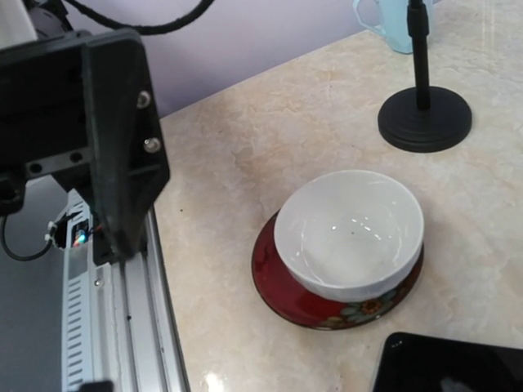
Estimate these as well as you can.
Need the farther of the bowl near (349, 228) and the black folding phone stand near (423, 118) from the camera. the black folding phone stand
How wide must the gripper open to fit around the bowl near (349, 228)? 4.6 in
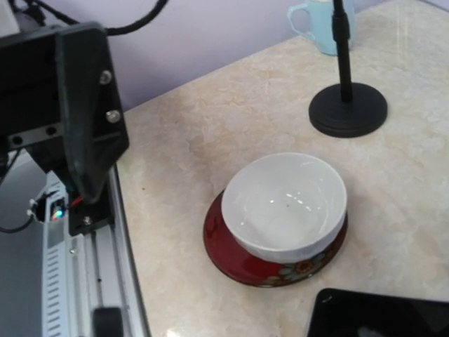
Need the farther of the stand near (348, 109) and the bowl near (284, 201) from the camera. the stand
